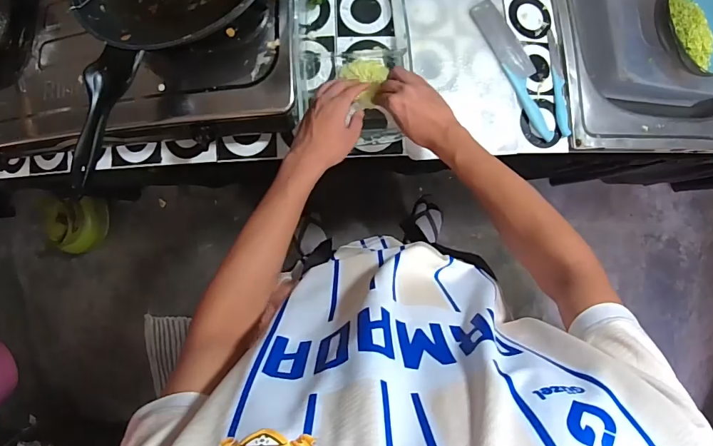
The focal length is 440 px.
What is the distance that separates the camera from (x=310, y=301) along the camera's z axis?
433 mm

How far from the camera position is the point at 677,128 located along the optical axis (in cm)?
72.6

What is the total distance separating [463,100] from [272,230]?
1.307ft

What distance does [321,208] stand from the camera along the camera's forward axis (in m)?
1.52

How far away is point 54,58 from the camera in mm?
764

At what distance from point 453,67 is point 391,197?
0.86 meters

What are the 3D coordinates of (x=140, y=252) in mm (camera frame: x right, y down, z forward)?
(-846, 126, 1575)

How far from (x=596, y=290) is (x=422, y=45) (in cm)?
48.6

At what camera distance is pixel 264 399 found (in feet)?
0.92

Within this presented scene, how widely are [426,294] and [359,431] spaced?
0.20m

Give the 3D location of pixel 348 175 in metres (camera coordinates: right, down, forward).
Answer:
(-0.029, -0.166, 1.541)

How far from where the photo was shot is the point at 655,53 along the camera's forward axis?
672 mm

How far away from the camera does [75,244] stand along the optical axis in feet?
4.28

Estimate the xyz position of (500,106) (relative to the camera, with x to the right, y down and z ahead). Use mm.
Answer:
(244, -194, 697)

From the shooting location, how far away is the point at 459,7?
0.68 meters

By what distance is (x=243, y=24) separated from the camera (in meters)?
0.55
